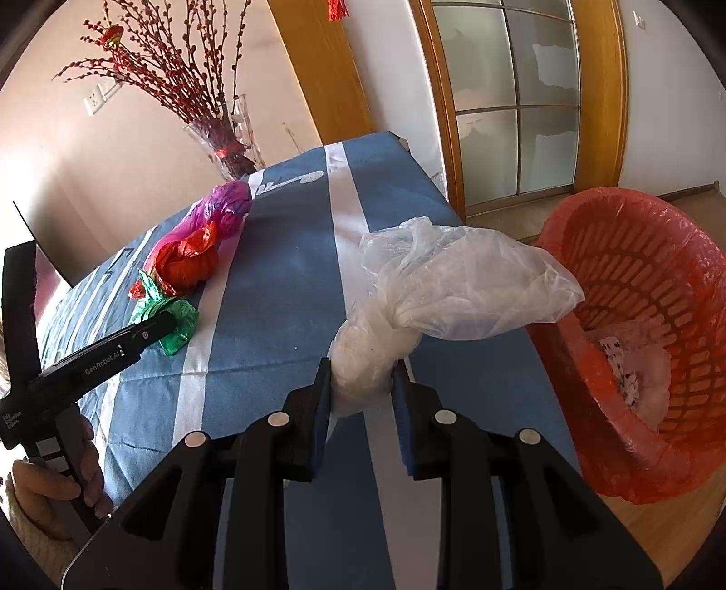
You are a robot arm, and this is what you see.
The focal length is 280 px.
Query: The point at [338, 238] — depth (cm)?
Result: roughly 22.1cm
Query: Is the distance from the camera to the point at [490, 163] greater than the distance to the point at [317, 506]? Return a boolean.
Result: true
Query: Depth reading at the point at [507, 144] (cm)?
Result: roughly 106.0cm
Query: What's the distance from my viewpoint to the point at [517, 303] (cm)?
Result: roughly 9.4cm
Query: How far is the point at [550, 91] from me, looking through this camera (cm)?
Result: roughly 83.0cm
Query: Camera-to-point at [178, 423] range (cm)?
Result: roughly 14.3cm
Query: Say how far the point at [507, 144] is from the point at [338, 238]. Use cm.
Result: roughly 128.6cm
